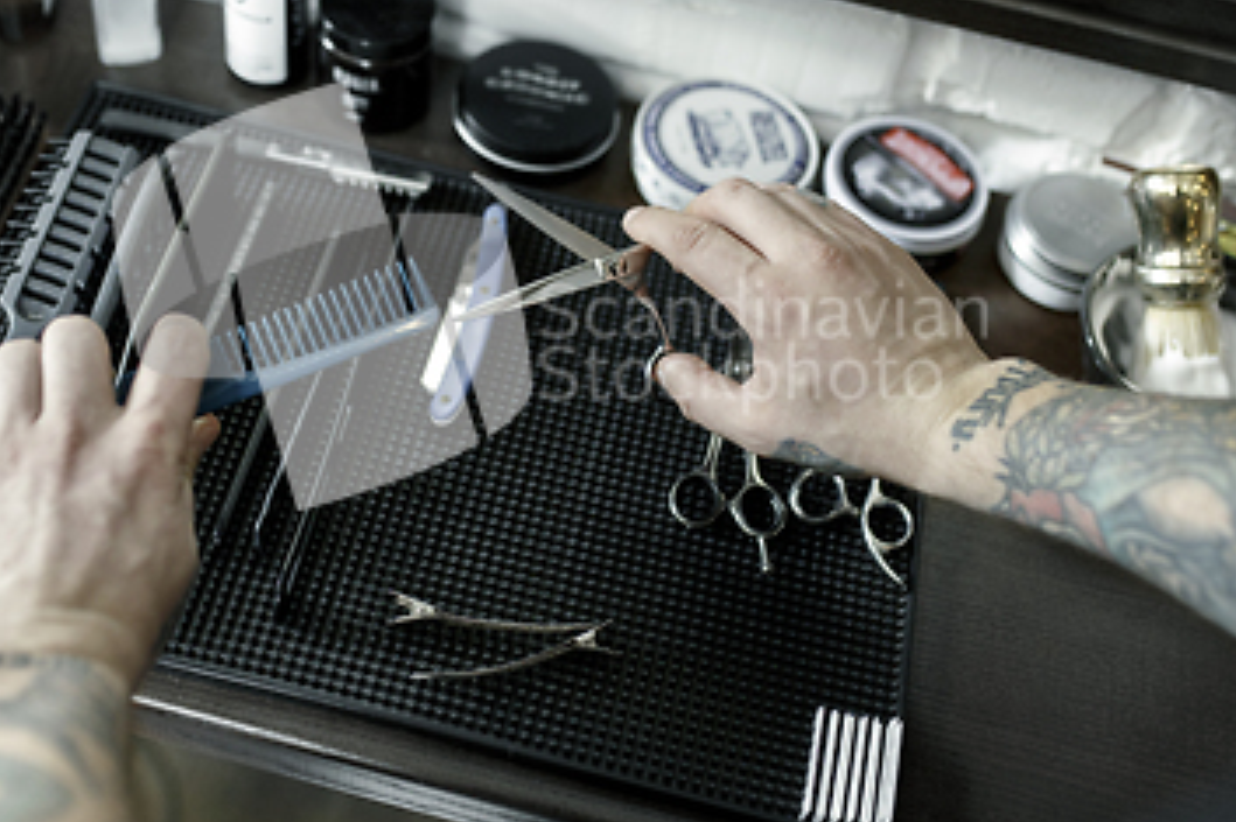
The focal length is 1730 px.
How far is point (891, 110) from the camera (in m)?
0.83
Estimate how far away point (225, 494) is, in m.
0.68
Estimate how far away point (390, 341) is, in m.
0.71
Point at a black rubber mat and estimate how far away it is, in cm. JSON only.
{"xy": [505, 547], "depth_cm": 68.4}
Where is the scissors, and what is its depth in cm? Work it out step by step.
Pixel: (747, 491)
Edge pixels: (737, 341), (765, 571)
Apparent span = sqrt((765 - 737)^2 + (571 - 341)^2) = 232 px
Real span: about 9.5 cm
Depth = focal length * real span / apparent span = 1730 * 9.5 / 232 = 70.8 cm
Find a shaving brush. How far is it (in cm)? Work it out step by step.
Pixel: (1178, 281)
Edge pixels: (1174, 169), (1185, 393)
Apparent span = sqrt((1185 - 1174)^2 + (393 - 169)^2) = 224 px
Real span: about 9.2 cm
Depth = focal length * real span / apparent span = 1730 * 9.2 / 224 = 71.1 cm
